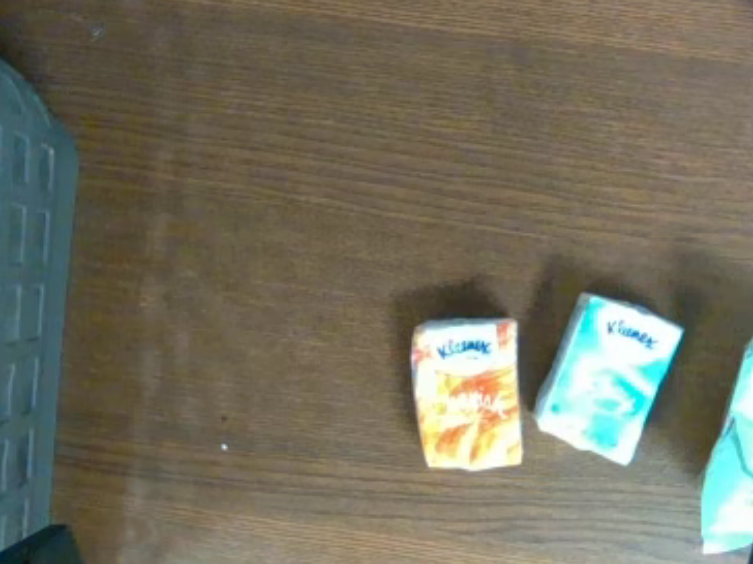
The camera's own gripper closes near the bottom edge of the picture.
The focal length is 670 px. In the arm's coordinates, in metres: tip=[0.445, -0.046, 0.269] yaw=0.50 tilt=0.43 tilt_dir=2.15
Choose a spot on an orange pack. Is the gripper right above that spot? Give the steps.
Orange pack: at (464, 350)
Going straight down, the gripper lands at: (439, 376)
Gap right in the image ≈ 0.012 m
Gap up in the image ≈ 0.014 m
Image right, in the arm's axes = (cos(yaw), sin(yaw)) = (cos(0.50), sin(0.50)) = (0.878, 0.479)
Image up, in the arm's axes = (-sin(yaw), cos(yaw)) = (-0.479, 0.878)
Move = gap right × image right + gap up × image up = 0.012 × (0.878, 0.479) + 0.014 × (-0.479, 0.878) = (0.004, 0.018) m
Target = tip + move = (0.445, -0.046) + (0.004, 0.018) = (0.449, -0.028) m
Distance to move = √(0.004² + 0.018²) = 0.018 m
Lined up (within 0.02 m)? 0.018 < 0.02, so yes
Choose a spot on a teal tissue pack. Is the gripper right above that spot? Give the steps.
Teal tissue pack: at (619, 341)
Going straight down, the gripper lands at: (439, 376)
Gap right in the image ≈ 0.090 m
Gap up in the image ≈ 0.019 m
Image right, in the arm's axes = (cos(yaw), sin(yaw)) = (cos(0.50), sin(0.50)) = (0.878, 0.479)
Image up, in the arm's axes = (-sin(yaw), cos(yaw)) = (-0.479, 0.878)
Move = gap right × image right + gap up × image up = 0.090 × (0.878, 0.479) + 0.019 × (-0.479, 0.878) = (0.070, 0.060) m
Target = tip + move = (0.445, -0.046) + (0.070, 0.060) = (0.515, 0.014) m
Distance to move = √(0.070² + 0.060²) = 0.092 m
Lined up (within 0.02 m)? 0.092 ≥ 0.02, so no
